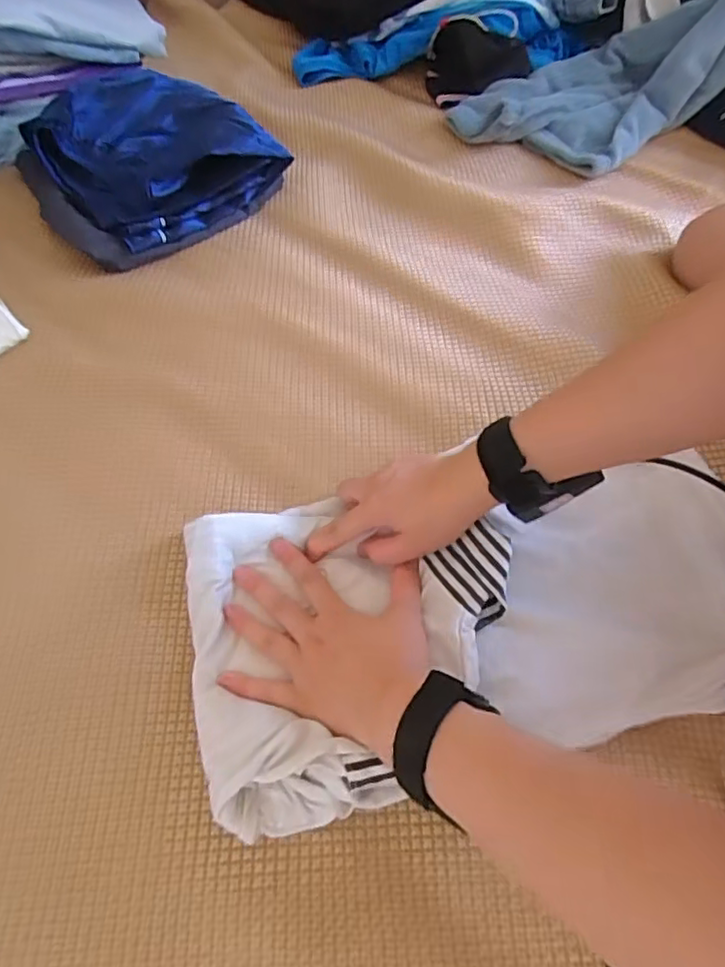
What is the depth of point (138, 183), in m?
0.654
